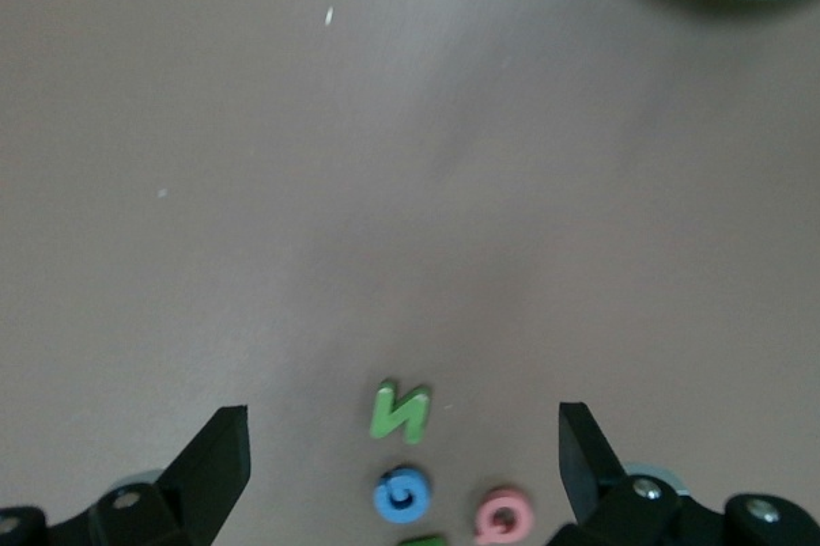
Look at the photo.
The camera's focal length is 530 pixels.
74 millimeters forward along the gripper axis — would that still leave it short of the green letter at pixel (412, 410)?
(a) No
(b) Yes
b
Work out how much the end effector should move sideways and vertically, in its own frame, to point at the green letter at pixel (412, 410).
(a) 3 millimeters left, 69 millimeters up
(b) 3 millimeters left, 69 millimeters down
b
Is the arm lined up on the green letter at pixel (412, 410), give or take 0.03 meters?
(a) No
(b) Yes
a
